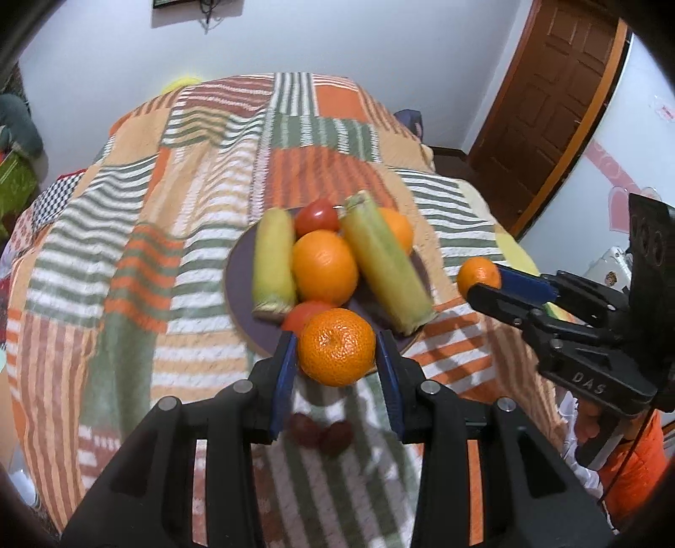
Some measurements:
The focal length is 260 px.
Query: How far from the camera would you say the striped patchwork cloth at (126, 269) is? Tell me briefly.
Result: Close to 18 centimetres.
Query: In the actual world, the spot at pixel (150, 245) is how far from the spot at pixel (410, 248)? Tell me briefly.
Result: The distance is about 26 centimetres.
Query: How far off is the dark purple round plate at (236, 278) from the spot at pixel (118, 307)? Tell me briefly.
Result: Just about 11 centimetres.
Query: Given the spot at pixel (284, 357) and the spot at pixel (305, 380), return the one closer to the camera. Tell me briefly.
Result: The spot at pixel (284, 357), by the look of it.
